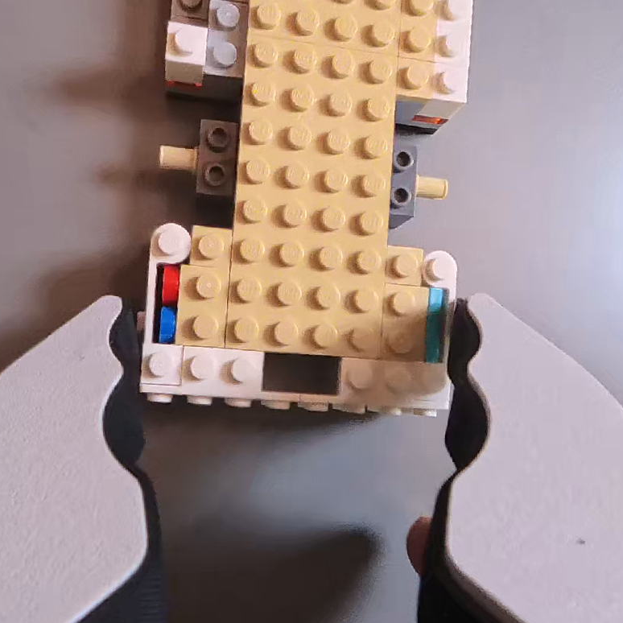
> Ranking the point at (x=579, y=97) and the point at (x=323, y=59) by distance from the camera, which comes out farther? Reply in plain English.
The point at (x=579, y=97), it's more distant.
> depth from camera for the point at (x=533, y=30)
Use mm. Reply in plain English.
169 mm, roughly.
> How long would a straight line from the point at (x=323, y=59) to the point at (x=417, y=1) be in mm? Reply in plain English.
24 mm
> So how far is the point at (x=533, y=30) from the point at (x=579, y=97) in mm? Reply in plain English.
My estimate is 21 mm.
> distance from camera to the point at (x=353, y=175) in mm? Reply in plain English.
Roughly 137 mm.
